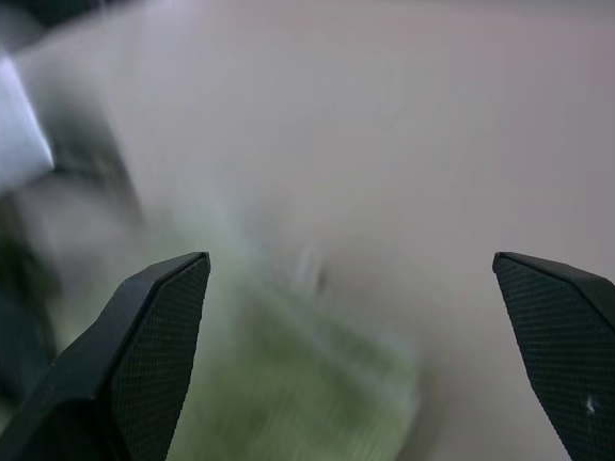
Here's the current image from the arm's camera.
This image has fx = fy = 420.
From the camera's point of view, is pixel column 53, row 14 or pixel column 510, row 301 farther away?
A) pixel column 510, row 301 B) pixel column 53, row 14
B
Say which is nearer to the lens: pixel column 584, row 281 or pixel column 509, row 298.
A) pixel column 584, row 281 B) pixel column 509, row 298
A
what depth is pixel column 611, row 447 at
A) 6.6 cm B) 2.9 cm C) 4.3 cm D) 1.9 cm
A
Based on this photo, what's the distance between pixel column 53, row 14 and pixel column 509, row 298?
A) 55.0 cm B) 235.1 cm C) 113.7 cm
C
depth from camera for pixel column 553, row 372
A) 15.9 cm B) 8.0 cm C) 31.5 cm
B
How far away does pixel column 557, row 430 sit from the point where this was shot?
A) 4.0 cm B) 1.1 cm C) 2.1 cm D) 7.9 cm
D
